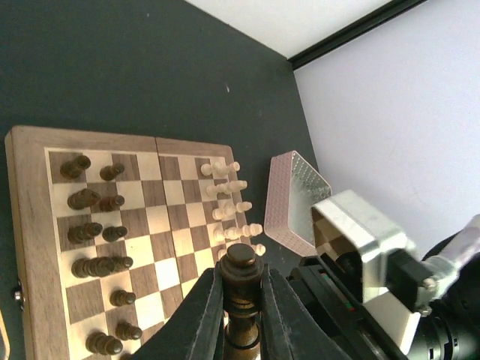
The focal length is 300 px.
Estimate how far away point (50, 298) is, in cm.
23.9
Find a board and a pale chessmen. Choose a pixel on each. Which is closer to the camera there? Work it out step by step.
Board: pixel (166, 211), depth ≈ 34.5 cm
Pale chessmen: pixel (226, 211), depth ≈ 39.1 cm
Compare the depths: 34.5 < 39.1
Closer: board
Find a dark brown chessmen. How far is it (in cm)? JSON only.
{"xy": [99, 343], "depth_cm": 24.1}
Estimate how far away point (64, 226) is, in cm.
25.9
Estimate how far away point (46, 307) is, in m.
0.23
